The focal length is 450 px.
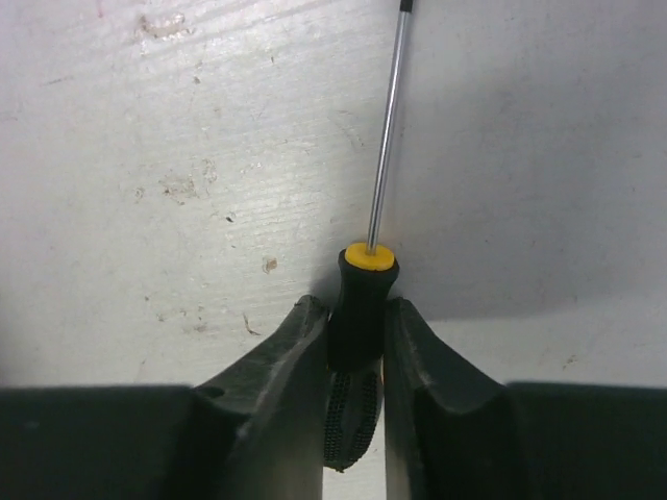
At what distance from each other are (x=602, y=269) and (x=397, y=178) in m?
0.07

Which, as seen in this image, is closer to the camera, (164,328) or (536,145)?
(536,145)

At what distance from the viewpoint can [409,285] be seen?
0.467ft

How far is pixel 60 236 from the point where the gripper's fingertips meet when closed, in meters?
0.10

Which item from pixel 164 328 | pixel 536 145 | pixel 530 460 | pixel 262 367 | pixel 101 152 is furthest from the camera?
pixel 164 328

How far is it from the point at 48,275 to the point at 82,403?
153 mm

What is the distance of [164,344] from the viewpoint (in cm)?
17.3

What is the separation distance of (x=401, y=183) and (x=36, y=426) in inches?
4.15

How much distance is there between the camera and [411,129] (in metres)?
0.12

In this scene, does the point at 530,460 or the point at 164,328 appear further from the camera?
the point at 164,328

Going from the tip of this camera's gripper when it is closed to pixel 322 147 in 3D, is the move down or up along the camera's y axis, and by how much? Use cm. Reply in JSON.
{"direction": "up", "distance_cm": 4.6}

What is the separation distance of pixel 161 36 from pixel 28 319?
123 mm

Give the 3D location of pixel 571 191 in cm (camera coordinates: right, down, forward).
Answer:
(6.5, -1.6, 11.9)

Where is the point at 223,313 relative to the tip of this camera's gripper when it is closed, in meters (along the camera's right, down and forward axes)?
(-0.046, 0.004, 0.011)

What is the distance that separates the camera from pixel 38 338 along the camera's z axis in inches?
7.15

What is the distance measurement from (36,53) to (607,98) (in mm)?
147

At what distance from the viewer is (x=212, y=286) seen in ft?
0.51

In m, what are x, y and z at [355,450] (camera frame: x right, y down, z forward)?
(0.007, 0.065, 0.146)

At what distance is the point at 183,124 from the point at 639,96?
0.12 meters

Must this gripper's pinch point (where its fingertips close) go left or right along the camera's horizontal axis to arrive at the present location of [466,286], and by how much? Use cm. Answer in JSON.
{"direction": "right", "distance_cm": 3.4}

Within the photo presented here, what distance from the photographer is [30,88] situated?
12.9cm

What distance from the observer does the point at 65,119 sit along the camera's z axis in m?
0.13

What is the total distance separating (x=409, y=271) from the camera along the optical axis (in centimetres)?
14.0

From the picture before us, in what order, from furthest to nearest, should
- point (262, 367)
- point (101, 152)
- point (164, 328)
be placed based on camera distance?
point (164, 328), point (101, 152), point (262, 367)

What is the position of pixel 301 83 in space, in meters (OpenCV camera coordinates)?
(-0.008, -0.043, 0.116)

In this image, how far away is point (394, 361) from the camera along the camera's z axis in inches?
3.48

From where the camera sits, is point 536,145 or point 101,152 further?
point 101,152
